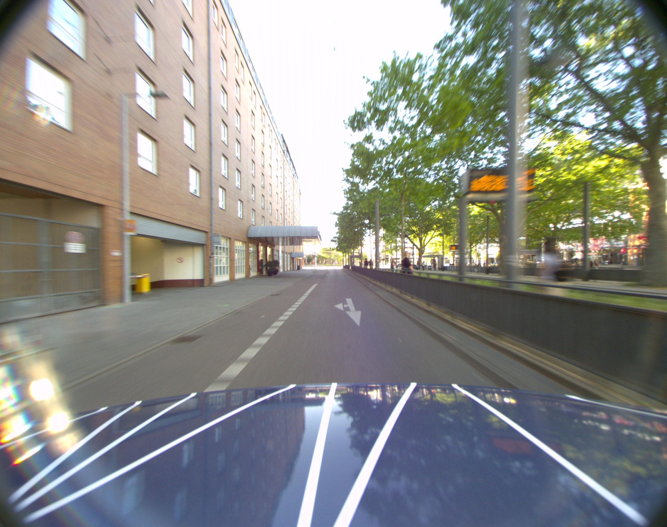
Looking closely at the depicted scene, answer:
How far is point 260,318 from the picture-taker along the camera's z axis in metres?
7.63

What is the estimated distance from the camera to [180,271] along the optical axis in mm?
16004

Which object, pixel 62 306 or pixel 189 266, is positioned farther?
pixel 189 266

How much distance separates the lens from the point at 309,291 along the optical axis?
47.6 feet

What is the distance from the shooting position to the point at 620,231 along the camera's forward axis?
33671 millimetres

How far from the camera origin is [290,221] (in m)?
50.0

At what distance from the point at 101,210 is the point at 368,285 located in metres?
13.5

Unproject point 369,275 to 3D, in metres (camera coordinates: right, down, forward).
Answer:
(2.70, 0.72, 18.05)

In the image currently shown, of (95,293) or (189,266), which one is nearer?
(95,293)

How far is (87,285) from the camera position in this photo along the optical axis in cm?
907

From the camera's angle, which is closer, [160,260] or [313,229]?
[160,260]

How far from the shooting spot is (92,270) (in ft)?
29.5

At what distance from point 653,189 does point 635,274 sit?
17.4 feet

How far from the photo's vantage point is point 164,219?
40.0 ft

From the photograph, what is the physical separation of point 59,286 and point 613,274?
94.0ft

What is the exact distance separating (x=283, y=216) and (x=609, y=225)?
4789 centimetres

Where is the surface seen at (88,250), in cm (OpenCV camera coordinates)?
(-934, -58, 887)

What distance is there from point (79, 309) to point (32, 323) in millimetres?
1285

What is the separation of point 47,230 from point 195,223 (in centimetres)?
772

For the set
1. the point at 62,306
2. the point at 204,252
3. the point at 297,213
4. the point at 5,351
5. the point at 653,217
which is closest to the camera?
the point at 5,351

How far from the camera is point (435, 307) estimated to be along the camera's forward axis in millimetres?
6056

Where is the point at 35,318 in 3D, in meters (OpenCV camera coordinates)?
(-9.04, 1.57, 7.07)

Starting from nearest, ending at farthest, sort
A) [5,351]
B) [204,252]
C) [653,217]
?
1. [5,351]
2. [653,217]
3. [204,252]
